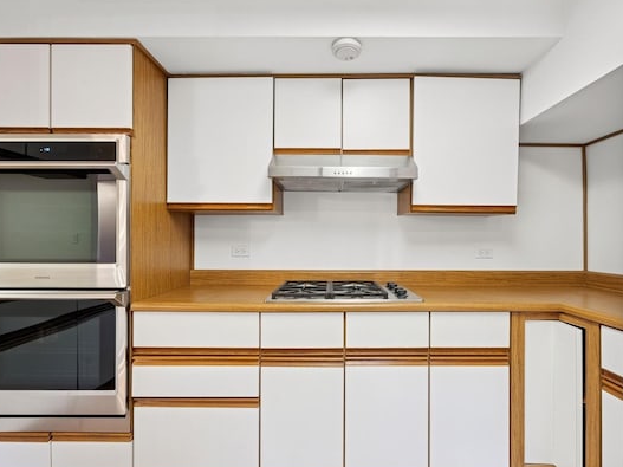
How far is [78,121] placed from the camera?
6.00ft

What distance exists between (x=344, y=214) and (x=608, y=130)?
1565 mm

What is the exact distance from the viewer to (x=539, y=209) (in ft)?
8.17

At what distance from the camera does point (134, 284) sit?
6.01ft

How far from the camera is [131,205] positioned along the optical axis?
182 cm

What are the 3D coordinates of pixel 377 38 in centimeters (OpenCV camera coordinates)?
(30, -89, 180)

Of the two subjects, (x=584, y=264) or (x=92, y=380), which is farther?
(x=584, y=264)

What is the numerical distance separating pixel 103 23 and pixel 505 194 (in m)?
2.15

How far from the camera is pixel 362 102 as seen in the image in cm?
216

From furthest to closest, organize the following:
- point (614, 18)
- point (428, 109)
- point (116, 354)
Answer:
1. point (428, 109)
2. point (116, 354)
3. point (614, 18)

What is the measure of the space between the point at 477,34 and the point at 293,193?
4.29 feet

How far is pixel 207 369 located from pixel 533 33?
212 centimetres

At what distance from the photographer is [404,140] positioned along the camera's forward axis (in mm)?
2154

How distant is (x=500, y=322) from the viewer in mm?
1787

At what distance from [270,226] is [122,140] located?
3.30 feet

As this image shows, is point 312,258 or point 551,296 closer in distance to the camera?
point 551,296

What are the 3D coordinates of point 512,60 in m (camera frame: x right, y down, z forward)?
(1.02, -0.88, 1.98)

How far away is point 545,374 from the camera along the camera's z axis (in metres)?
1.77

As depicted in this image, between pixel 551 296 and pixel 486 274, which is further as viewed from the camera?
pixel 486 274

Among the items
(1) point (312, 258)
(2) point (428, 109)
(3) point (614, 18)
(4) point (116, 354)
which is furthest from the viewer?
(1) point (312, 258)

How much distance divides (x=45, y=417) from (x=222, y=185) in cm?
136

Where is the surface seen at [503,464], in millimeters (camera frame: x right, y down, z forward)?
(877, 1054, 1763)

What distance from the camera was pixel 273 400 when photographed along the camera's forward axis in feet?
5.88
